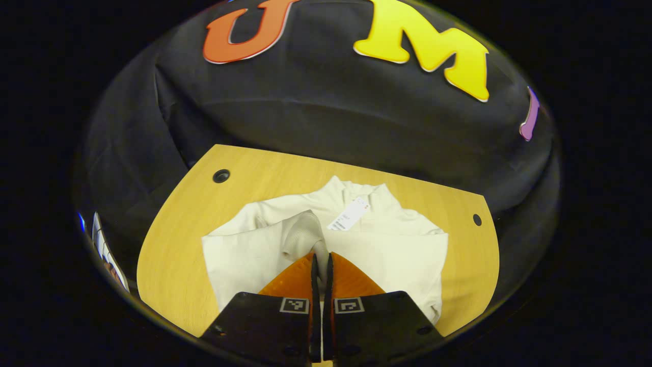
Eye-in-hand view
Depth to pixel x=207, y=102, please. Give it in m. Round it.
0.33 meters
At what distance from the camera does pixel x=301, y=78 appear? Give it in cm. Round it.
27 centimeters
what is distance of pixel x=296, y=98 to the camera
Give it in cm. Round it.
32 centimeters
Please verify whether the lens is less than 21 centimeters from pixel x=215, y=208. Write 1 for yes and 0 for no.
0
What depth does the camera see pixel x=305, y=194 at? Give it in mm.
384 millimeters
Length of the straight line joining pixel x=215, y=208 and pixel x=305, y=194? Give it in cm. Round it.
24 centimeters
